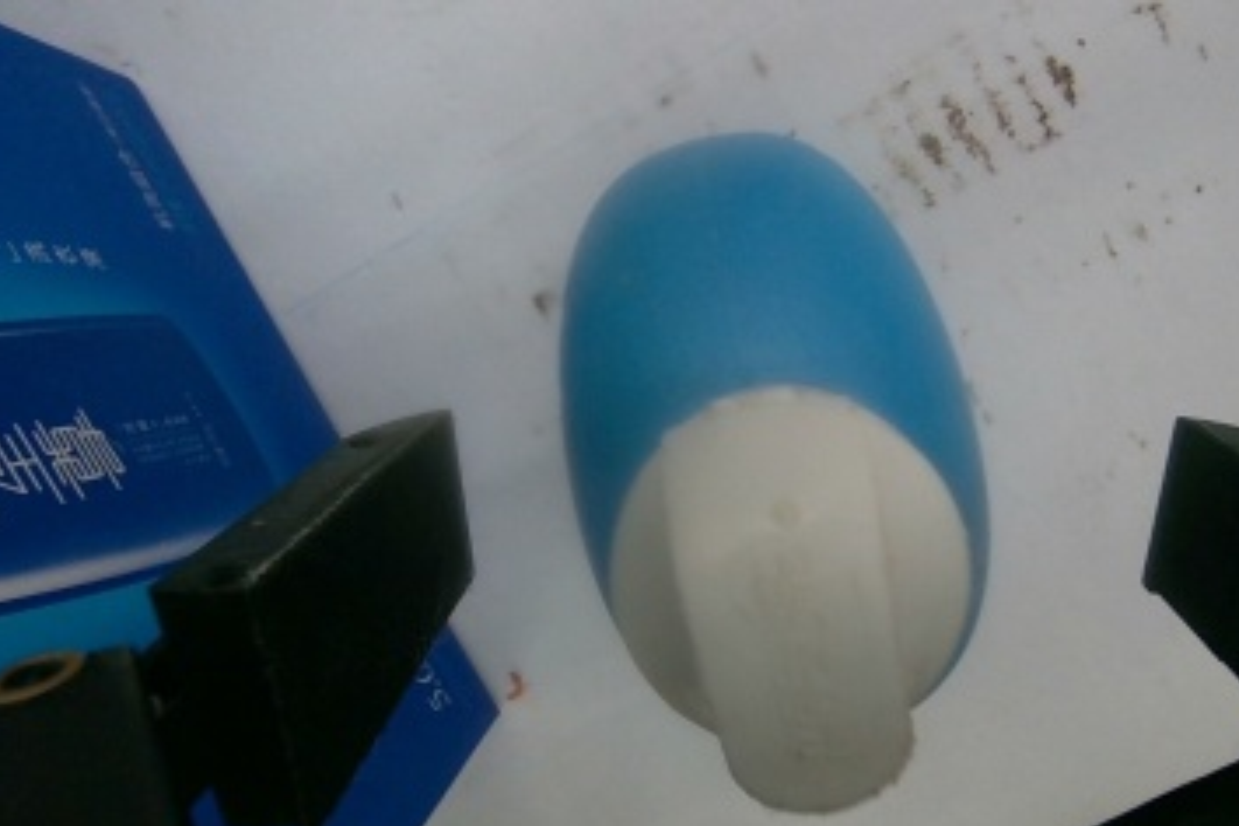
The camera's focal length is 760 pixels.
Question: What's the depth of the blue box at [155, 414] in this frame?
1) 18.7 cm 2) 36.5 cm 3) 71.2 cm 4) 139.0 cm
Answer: 1) 18.7 cm

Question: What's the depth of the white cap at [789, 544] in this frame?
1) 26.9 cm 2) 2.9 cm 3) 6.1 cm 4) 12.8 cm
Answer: 3) 6.1 cm

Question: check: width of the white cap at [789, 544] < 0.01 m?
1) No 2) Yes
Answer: 1) No

